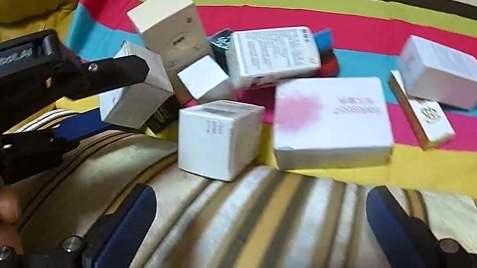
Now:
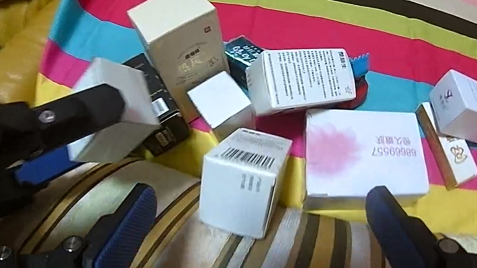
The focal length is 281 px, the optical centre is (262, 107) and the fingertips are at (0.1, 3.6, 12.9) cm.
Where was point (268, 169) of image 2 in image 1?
[228, 117]
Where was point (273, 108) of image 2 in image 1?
[243, 77]
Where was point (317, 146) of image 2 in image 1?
[285, 109]
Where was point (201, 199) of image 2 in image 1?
[179, 150]
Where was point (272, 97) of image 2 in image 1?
[241, 68]
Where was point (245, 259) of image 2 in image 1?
[213, 196]
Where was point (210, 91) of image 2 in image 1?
[195, 70]
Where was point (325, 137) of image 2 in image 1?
[291, 101]
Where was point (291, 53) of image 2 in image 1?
[257, 32]
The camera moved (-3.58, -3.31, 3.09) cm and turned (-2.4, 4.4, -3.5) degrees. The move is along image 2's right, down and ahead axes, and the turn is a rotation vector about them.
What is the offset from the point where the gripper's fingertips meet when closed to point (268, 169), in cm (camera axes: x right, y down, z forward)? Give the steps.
Match in image 1: (228, 117)
Lens distortion: small
With the camera's turn undone = (228, 117) rotated by (2.4, -4.4, 3.5) degrees = (206, 102)
Parallax in y = 102 - 169 = -67 px
Pixels from centre = 102 - 107 = -5 px
Depth = (focal length · move down - pixels from centre · move ahead) / parallax = (281 · (-3.31) - (-5) · 3.09) / (-67) = (-930.11 - (-15.45)) / (-67) = -914.66 / (-67) = 13.7 cm
Right of the camera = (x - centre x) · depth / focal length = (268 - 262) · 13.7 / 281 = 0.3 cm
Down from the camera = (y - centre y) · depth / focal length = (169 - 107) · 13.7 / 281 = 3.0 cm
Offset = (right, down, depth) - fingertips = (0.3, 3.0, 13.7) - (0.1, 3.6, 12.9) = (0.2, -0.6, 0.8) cm
If I closed now, would that point be between the fingertips? maybe
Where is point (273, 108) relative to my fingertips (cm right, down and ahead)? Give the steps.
Match in image 1: (243, 77)
Lens distortion: small
With the camera's turn undone = (243, 77) rotated by (2.4, -4.4, 3.5) degrees = (223, 63)
Parallax in x = 223 - 273 = -50 px
Pixels from centre = 223 - 262 = -39 px
Depth = (focal length · move right - pixels from centre · move ahead) / parallax = (281 · (-3.58) - (-39) · 3.09) / (-50) = (-1005.98 - (-120.51)) / (-50) = -885.47 / (-50) = 17.7 cm
Right of the camera = (x - centre x) · depth / focal length = (273 - 262) · 17.7 / 281 = 0.7 cm
Down from the camera = (y - centre y) · depth / focal length = (108 - 107) · 17.7 / 281 = 0.1 cm
Offset = (right, down, depth) - fingertips = (0.7, 0.1, 17.7) - (0.1, 3.6, 12.9) = (0.6, -3.5, 4.8) cm
If I closed now, would that point be between the fingertips? no
